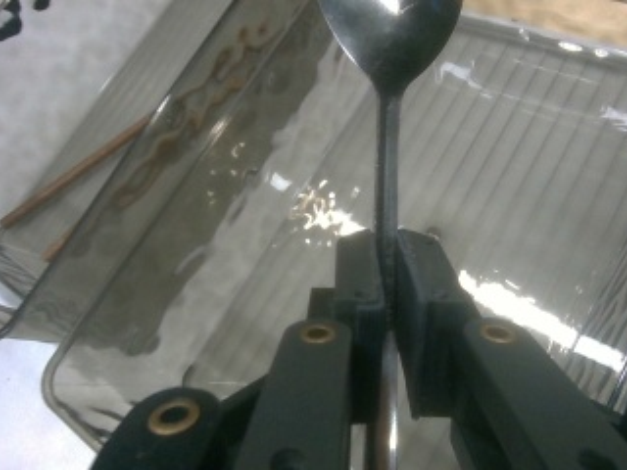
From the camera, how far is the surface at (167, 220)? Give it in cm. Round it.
18 centimetres.
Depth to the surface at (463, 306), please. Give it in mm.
73 millimetres.
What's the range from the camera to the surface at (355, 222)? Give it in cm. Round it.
22 centimetres.
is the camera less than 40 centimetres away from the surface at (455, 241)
Yes.
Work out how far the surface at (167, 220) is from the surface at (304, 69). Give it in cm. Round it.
11 centimetres.
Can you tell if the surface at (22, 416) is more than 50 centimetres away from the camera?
No.
